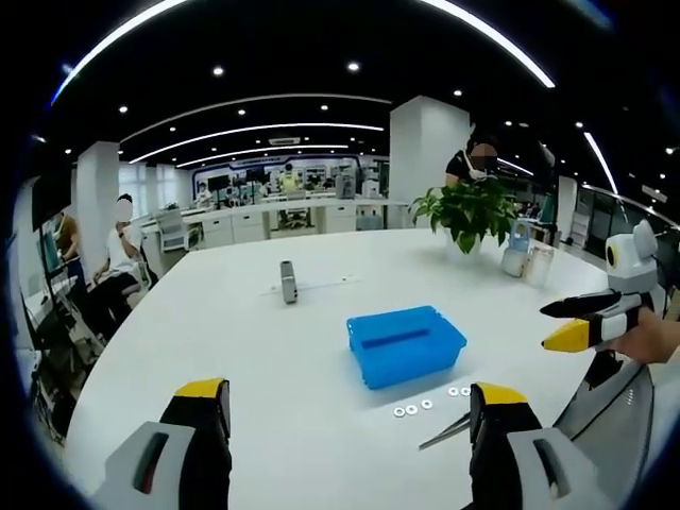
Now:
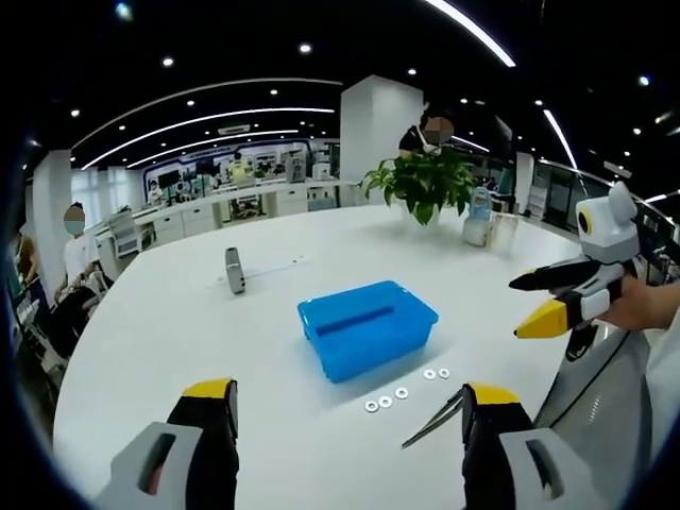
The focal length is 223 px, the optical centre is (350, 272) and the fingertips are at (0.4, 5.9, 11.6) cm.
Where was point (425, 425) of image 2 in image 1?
[442, 431]
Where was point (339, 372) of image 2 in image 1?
[376, 381]
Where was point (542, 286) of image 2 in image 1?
[569, 314]
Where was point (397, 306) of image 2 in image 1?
[433, 329]
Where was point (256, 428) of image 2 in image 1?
[296, 422]
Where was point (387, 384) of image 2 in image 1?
[415, 395]
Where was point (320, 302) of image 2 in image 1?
[366, 319]
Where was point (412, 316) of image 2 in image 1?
[445, 339]
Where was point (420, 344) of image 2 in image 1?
[449, 364]
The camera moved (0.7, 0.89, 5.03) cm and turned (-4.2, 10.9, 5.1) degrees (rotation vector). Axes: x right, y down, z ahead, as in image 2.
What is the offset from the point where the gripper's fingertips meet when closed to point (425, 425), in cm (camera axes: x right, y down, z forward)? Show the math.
Match in image 1: (442, 431)
Lens distortion: too large to triangulate
Depth ≈ 19.8 cm
Right of the camera ≈ 8.4 cm
Down from the camera ≈ 17.0 cm
Offset = (right, down, depth) - fingertips = (8.4, 17.0, 19.8) - (0.4, 5.9, 11.6) = (8.0, 11.1, 8.2) cm
If I closed now, would that point be between the fingertips? no
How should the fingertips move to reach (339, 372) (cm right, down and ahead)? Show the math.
Match in image 1: (376, 381)
Lens distortion: too large to triangulate
Depth ≈ 24.5 cm
Right of the camera ≈ -1.3 cm
Down from the camera ≈ 11.7 cm
Offset = (right, down, depth) - fingertips = (-1.3, 11.7, 24.5) - (0.4, 5.9, 11.6) = (-1.7, 5.8, 12.9) cm
If I closed now, would that point be between the fingertips? no
